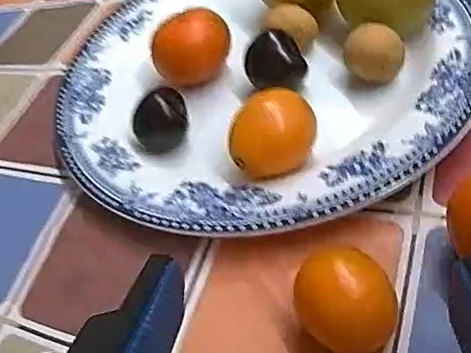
the smaller orange how wide -> 1.3 inches
Need depth of the blue-rimmed plate from the camera. -> 8.6 inches
How far from the smaller orange at pixel (346, 302) is the blue-rimmed plate at pixel (453, 95)? -> 4.2 inches
